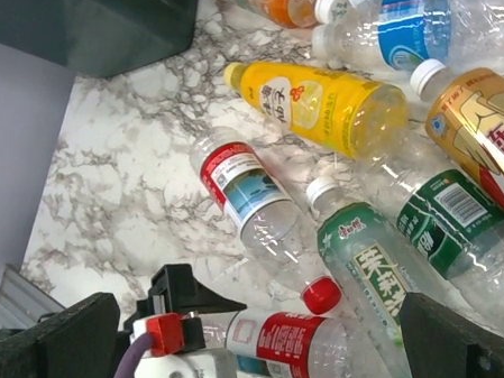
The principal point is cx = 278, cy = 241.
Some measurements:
I'm trying to figure out where the yellow bottle is compared to the tips of the gripper fingers. Can you give me x, y, z in cm? The axes follow the camera: x right, y down, z forward.
(5.9, -12.5, 24.4)

vector from the fingertips to the green label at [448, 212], camera axes (x right, y down, z forward), in cm?
(12.5, -3.8, 19.1)

